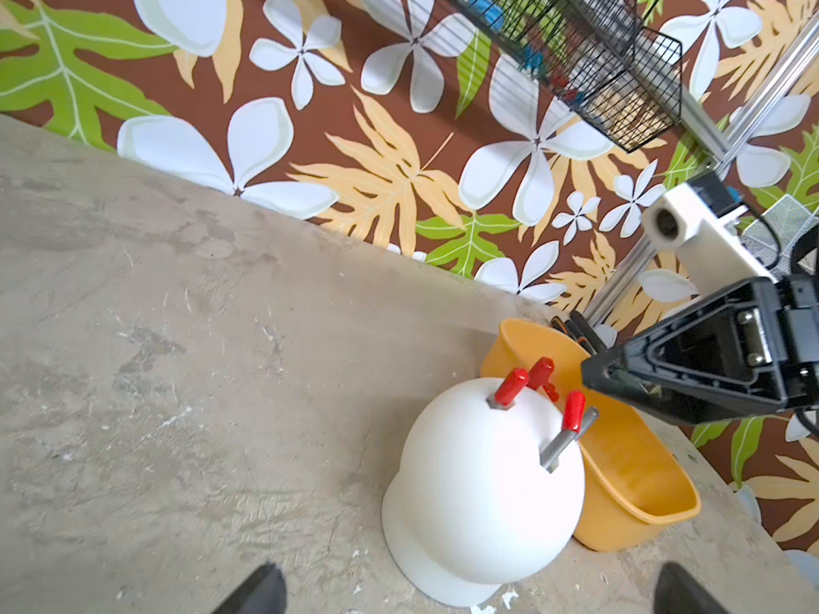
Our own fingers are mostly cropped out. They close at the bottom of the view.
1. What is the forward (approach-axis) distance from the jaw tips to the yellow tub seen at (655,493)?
Something like 29.6cm.
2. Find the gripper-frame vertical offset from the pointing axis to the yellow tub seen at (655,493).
The gripper should go 27.2cm down.
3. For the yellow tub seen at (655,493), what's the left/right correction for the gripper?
Best guess: 18.9cm to the right.
